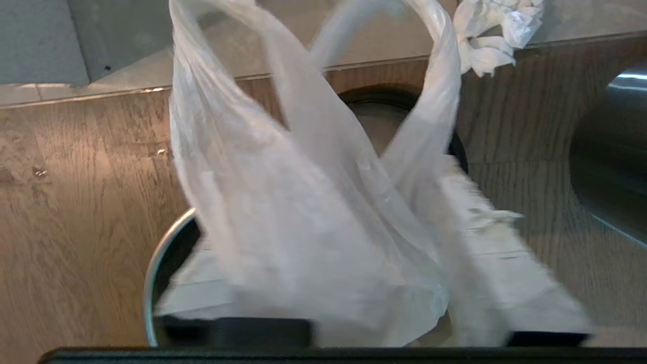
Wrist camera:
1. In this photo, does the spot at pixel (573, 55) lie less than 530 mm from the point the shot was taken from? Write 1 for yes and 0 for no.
1
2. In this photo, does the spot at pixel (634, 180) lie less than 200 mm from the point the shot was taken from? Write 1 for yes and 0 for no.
0
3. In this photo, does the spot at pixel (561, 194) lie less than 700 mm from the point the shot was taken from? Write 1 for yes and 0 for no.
1
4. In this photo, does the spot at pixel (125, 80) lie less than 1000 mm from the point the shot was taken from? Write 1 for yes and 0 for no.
1
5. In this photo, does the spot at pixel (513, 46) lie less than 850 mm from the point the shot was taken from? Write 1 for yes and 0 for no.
1
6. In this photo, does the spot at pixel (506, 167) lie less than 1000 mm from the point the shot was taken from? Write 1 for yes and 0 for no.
1
